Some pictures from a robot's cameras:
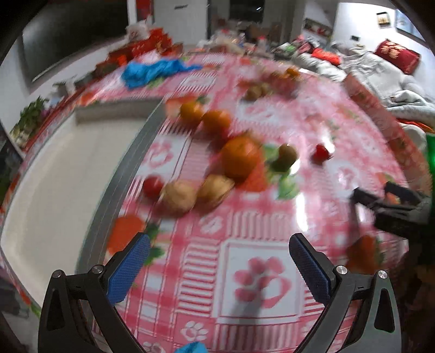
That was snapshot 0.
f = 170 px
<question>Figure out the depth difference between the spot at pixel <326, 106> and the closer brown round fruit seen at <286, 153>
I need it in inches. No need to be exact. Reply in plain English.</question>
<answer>In this image, the spot at pixel <326, 106> is behind the brown round fruit seen at <286, 153> by roughly 5 inches.</answer>
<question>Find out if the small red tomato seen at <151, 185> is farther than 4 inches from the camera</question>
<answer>yes</answer>
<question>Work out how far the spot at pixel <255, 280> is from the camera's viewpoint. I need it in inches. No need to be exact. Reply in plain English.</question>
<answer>The depth of the spot at pixel <255, 280> is 5 inches.</answer>
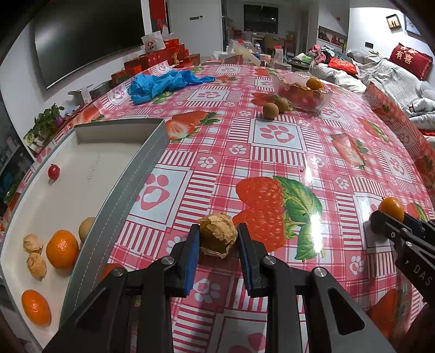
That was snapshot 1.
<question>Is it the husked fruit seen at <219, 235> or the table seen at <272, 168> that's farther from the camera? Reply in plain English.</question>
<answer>Ranking the husked fruit seen at <219, 235> and the table seen at <272, 168> by depth, the farther comes out as the table.</answer>
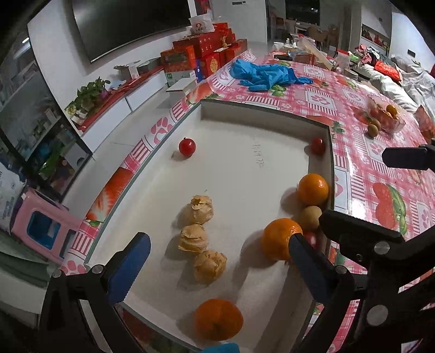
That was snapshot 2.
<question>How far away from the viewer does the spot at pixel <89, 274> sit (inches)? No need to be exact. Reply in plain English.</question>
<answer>From the viewpoint of this photo, the spot at pixel <89, 274> is 2 inches away.</answer>
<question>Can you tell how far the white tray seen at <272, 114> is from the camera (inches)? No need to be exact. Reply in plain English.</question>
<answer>The picture puts the white tray seen at <272, 114> at a depth of 9 inches.</answer>
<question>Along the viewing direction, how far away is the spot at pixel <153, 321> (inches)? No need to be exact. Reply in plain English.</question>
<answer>From the lens, the spot at pixel <153, 321> is about 5 inches away.</answer>
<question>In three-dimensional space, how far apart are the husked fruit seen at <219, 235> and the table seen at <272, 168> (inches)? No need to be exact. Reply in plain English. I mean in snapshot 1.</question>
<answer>The Euclidean distance from the husked fruit seen at <219, 235> to the table seen at <272, 168> measures 4 inches.</answer>
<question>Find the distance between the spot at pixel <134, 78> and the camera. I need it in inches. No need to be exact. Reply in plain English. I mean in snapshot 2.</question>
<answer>The range from the camera to the spot at pixel <134, 78> is 50 inches.</answer>
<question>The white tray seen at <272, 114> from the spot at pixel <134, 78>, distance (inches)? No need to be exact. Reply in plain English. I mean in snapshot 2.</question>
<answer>Measured point to point, the white tray seen at <272, 114> and the spot at pixel <134, 78> are 67 inches apart.</answer>
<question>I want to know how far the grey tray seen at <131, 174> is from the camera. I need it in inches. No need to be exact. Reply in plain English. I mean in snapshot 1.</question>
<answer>The camera sees the grey tray seen at <131, 174> at a depth of 5 inches.</answer>
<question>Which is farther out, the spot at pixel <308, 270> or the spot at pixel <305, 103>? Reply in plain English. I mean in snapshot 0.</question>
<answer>As for the spot at pixel <308, 270> and the spot at pixel <305, 103>, the farther away is the spot at pixel <305, 103>.</answer>
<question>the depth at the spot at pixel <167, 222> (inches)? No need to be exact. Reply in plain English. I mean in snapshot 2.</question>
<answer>Seen from the camera, the spot at pixel <167, 222> lies at a depth of 7 inches.</answer>
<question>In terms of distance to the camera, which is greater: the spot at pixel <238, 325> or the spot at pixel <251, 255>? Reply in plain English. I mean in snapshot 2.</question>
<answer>As for the spot at pixel <238, 325> and the spot at pixel <251, 255>, the farther away is the spot at pixel <251, 255>.</answer>
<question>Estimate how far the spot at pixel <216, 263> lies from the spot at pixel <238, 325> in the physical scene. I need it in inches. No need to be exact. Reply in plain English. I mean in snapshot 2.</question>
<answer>The direct distance between the spot at pixel <238, 325> and the spot at pixel <216, 263> works out to 2 inches.</answer>
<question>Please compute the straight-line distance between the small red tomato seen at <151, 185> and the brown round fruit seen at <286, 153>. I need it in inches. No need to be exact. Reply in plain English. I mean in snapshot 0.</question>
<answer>The real-world distance between the small red tomato seen at <151, 185> and the brown round fruit seen at <286, 153> is approximately 6 inches.</answer>
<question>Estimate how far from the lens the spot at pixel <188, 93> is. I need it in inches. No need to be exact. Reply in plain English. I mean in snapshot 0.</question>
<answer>The spot at pixel <188, 93> sits 11 inches from the camera.</answer>
